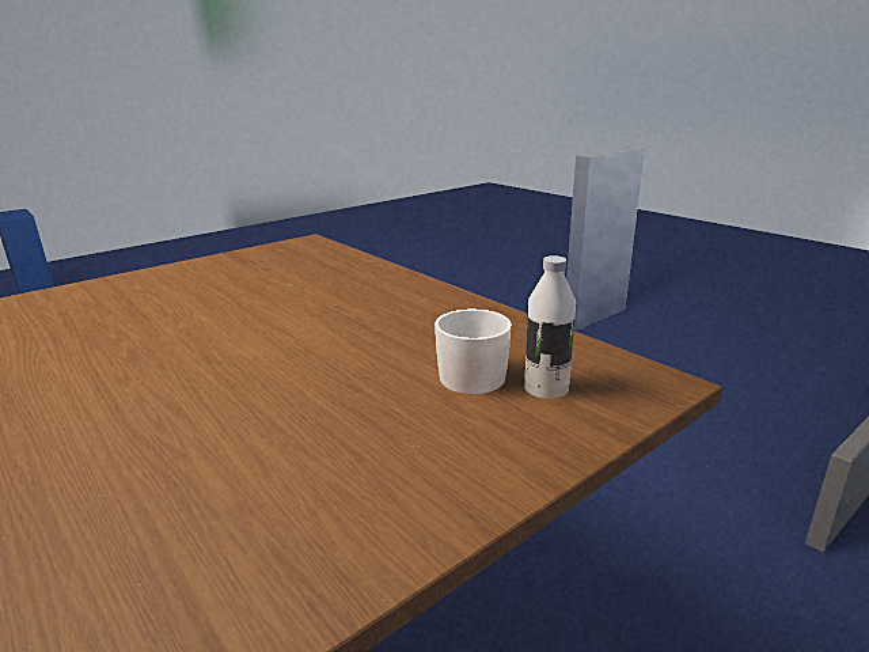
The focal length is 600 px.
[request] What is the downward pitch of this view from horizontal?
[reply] 24°
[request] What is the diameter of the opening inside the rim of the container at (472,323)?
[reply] 10.2 cm
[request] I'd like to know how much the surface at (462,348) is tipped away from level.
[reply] 88°
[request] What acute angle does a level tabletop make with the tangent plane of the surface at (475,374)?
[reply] 85°
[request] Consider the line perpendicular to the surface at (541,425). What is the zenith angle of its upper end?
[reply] 0°
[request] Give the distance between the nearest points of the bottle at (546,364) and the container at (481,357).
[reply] 2.4 cm
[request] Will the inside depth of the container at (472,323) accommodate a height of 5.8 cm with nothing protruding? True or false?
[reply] true
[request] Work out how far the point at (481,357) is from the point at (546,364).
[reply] 9.1 cm
